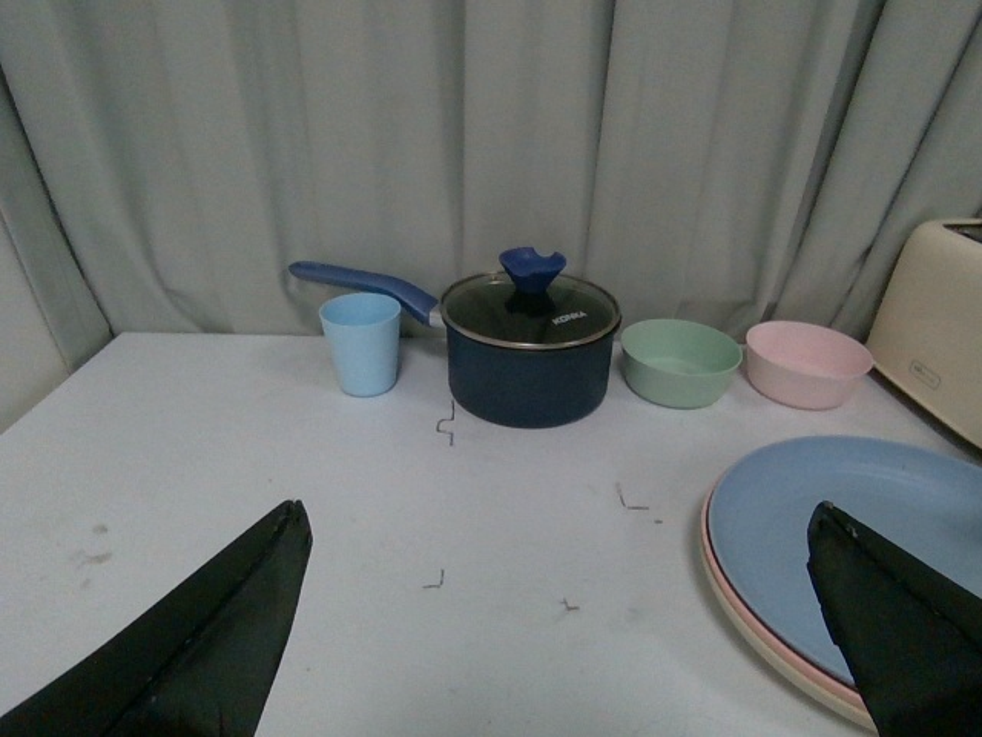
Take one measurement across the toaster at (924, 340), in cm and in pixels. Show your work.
True size ≈ 18.5 cm
Edges: (924, 223), (924, 407)
Size in pixels = 407 − 223 = 184 px
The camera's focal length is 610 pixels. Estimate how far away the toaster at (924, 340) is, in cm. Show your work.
Distance = focal length × true size / size in pixels = 610 × 18.5 / 184 = 61.3 cm
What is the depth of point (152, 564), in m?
0.429
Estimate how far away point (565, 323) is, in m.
0.554
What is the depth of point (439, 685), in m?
0.350
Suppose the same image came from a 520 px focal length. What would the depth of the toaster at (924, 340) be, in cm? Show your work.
Distance = focal length × true size / size in pixels = 520 × 18.5 / 184 = 52.3 cm
